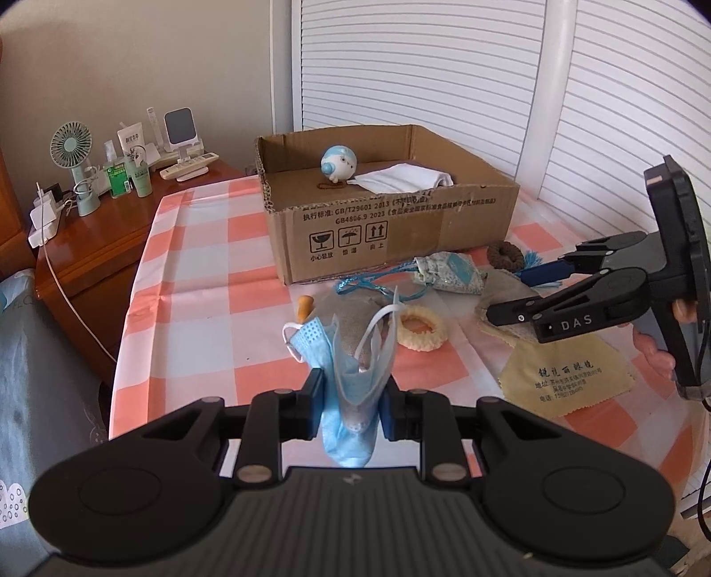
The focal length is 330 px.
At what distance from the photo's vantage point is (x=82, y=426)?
36.7cm

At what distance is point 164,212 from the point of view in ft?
1.305

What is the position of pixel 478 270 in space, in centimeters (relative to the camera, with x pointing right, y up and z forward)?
(12.6, 2.6, 31.0)

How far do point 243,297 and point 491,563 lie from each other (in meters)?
0.275

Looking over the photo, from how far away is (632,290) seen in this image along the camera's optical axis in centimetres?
13.9

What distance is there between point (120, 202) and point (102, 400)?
0.415 m

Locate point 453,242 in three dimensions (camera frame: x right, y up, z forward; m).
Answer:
(0.101, 0.054, 0.314)

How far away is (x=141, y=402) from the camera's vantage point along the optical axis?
0.195m

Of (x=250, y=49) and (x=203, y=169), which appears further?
(x=250, y=49)

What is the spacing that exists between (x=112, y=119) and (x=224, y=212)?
23.82 inches

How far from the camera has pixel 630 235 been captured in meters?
0.208

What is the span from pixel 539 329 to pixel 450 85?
558mm

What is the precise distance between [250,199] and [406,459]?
36.6 cm

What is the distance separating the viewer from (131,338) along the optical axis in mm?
241

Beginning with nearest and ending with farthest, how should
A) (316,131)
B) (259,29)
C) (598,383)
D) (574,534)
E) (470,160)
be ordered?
(574,534)
(598,383)
(470,160)
(316,131)
(259,29)

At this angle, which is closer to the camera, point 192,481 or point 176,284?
point 192,481

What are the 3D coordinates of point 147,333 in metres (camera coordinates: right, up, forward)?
(-0.173, -0.032, 0.242)

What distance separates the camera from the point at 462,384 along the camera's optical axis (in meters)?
0.221

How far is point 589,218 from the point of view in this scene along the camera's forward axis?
42.5 centimetres

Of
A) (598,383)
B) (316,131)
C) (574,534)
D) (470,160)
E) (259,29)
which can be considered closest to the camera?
(574,534)

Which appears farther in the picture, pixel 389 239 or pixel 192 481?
pixel 389 239

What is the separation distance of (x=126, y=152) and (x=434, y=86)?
2.037 ft

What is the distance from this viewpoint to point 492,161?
556mm
